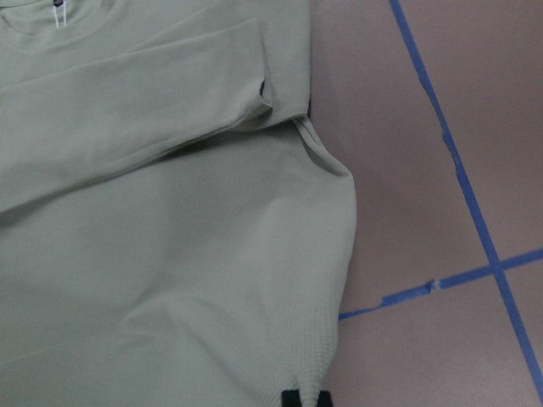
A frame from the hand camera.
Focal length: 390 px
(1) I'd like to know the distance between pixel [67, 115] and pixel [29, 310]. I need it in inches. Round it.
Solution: 9 inches or so.
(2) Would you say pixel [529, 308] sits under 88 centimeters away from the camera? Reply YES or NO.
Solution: YES.
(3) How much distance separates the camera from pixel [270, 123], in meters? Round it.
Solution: About 0.44 meters from the camera.
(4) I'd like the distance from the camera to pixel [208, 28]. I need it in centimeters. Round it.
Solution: I'd estimate 46 centimeters.
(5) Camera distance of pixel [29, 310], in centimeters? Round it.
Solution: Roughly 46 centimeters.
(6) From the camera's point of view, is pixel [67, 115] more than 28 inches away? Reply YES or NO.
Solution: NO.
